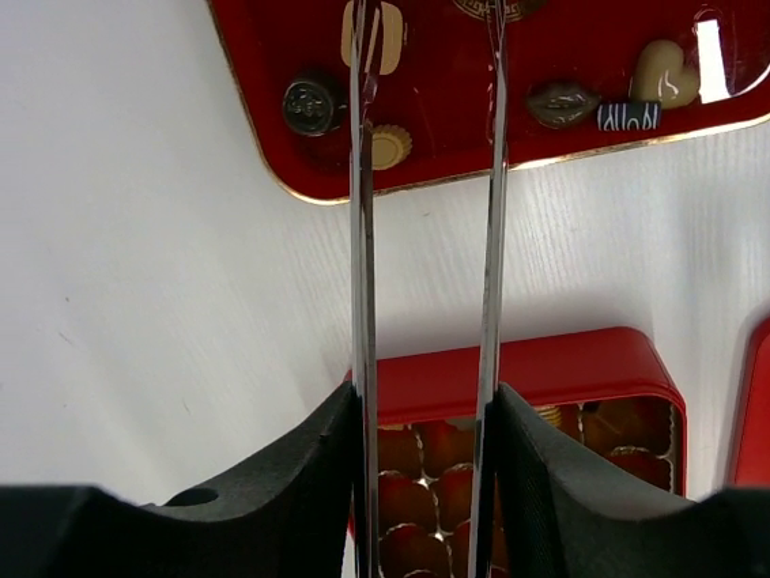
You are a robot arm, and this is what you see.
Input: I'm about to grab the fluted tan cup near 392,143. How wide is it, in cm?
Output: 1.8 centimeters
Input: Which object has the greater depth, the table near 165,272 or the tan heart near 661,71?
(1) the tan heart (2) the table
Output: 2
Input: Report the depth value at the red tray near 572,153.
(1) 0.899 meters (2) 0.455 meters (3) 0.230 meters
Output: 3
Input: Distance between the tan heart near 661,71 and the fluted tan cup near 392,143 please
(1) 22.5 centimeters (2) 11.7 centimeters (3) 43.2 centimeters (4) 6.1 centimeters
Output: 2
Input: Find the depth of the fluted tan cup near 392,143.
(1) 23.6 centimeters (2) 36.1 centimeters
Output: 1
